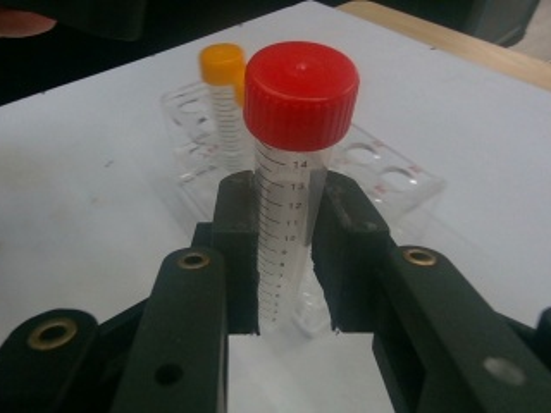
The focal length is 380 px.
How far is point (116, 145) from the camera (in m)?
0.32
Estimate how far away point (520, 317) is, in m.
0.20
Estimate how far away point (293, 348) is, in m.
0.20
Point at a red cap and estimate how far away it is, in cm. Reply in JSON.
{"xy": [302, 80], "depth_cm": 6.4}
